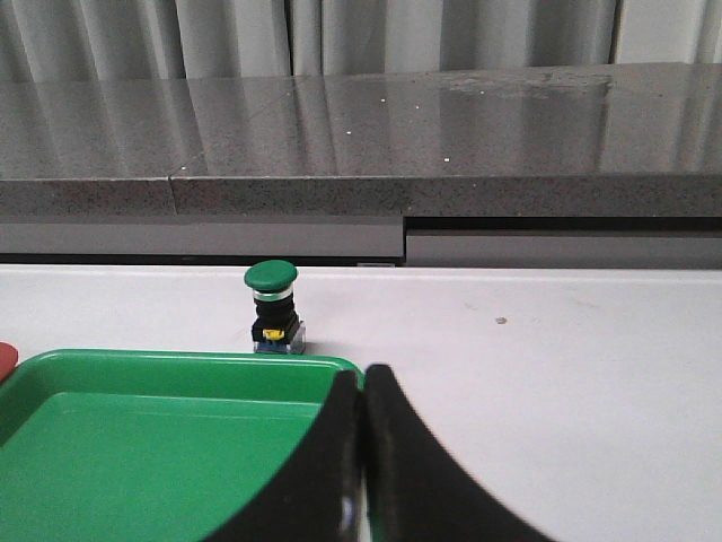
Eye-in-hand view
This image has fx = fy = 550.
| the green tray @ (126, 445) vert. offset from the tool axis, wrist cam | Down: 17 centimeters. |
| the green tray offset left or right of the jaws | Left: 15 centimeters. |
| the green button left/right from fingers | Left: 7 centimeters. |
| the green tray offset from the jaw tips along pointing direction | 19 centimeters. |
